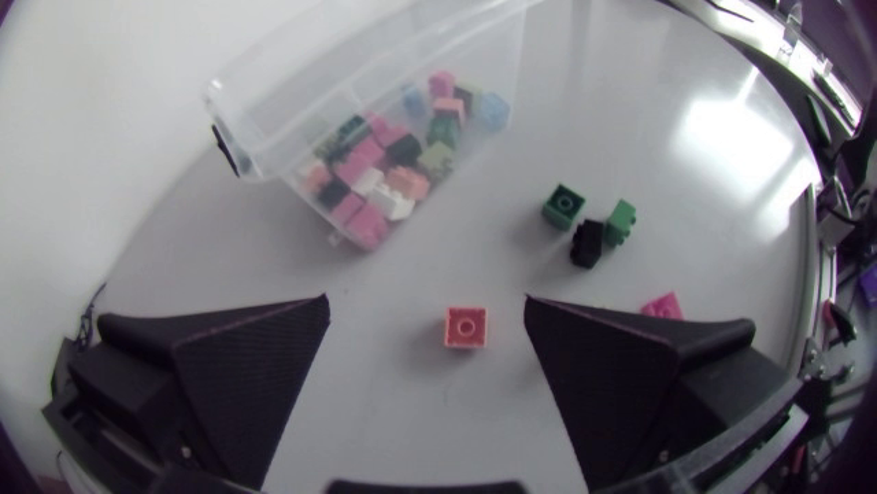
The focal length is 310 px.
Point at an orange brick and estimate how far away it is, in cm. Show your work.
Position in the image: (466, 327)
Endpoints: (444, 327), (485, 327)
Apparent size = 485 − 444 = 41 px
Real size ≈ 3.2 cm
Distance = focal length × real size / apparent size = 310 × 3.2 / 41 = 24.2 cm
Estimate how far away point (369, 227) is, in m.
0.270
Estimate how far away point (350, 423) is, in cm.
22.3
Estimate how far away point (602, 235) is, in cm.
23.3
